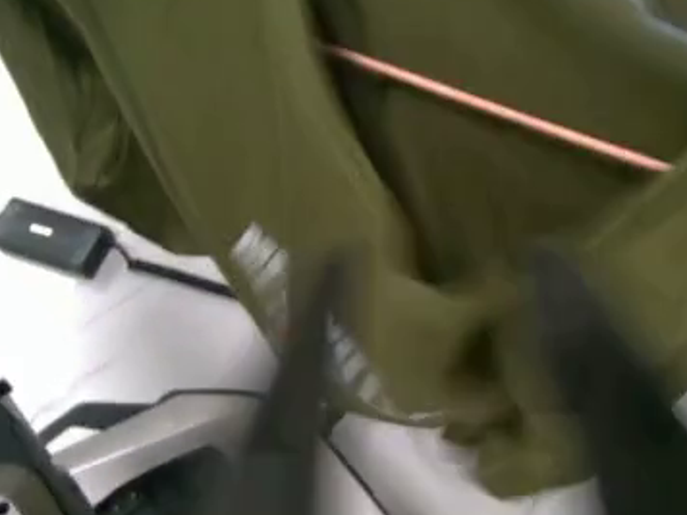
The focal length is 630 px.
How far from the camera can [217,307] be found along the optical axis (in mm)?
1146

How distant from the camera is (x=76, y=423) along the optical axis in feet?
2.772

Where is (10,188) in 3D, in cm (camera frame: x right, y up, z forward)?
(-65.7, 13.7, 128.8)

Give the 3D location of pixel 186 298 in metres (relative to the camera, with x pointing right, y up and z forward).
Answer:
(-0.282, -0.074, 1.157)

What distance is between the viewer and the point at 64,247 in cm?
117.9

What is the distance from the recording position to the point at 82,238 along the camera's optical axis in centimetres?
118.2

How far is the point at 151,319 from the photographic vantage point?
114.4cm

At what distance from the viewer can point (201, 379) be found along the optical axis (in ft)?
3.570

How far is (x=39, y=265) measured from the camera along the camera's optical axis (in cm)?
120.5

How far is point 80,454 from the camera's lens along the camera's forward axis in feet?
2.646

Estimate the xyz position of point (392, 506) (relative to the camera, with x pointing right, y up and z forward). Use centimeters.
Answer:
(8.0, -39.5, 97.6)

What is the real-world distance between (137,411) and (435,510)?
47.7 centimetres

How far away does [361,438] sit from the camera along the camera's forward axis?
1.023 m
